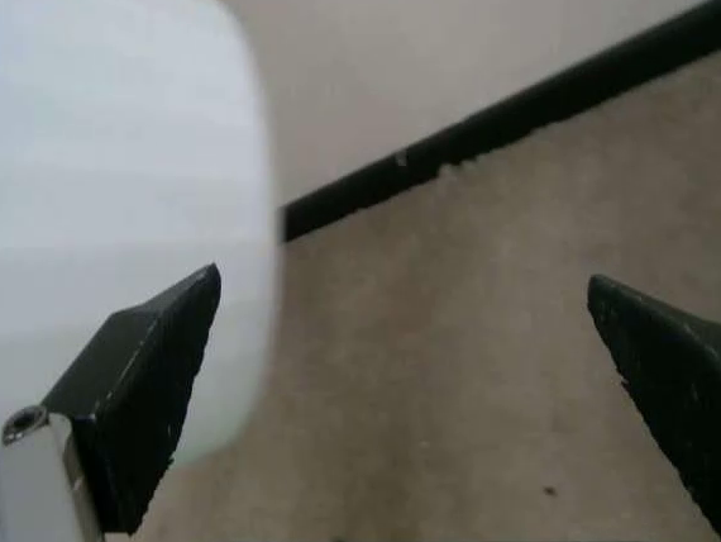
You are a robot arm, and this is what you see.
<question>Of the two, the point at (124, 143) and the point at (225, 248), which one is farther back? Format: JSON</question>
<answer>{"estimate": "point at (225, 248)"}</answer>
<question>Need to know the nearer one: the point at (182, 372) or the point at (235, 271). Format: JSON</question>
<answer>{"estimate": "point at (182, 372)"}</answer>
